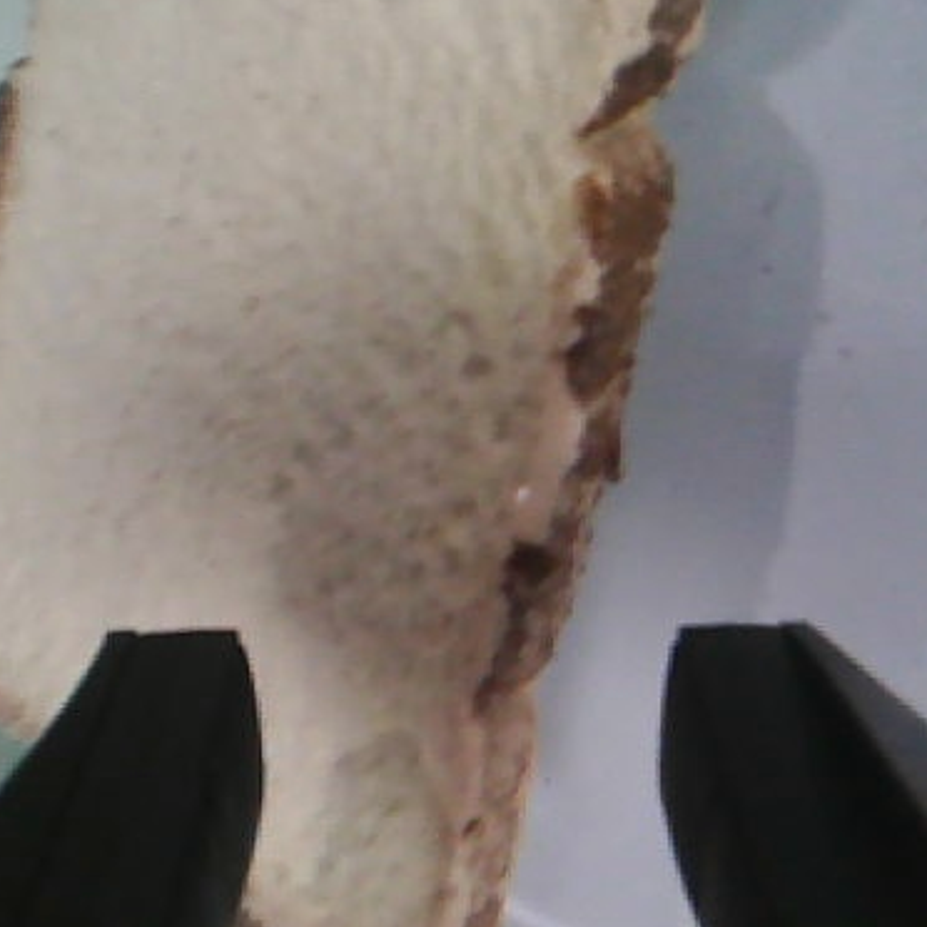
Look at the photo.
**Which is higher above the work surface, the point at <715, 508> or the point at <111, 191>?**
the point at <111, 191>

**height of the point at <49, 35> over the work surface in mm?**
42 millimeters

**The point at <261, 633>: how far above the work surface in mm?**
43 millimeters

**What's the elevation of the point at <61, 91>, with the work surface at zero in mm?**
42 millimeters

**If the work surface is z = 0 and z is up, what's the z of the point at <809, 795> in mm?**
71 millimeters

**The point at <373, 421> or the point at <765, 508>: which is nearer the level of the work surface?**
the point at <765, 508>

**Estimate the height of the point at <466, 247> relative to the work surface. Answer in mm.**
42 millimeters

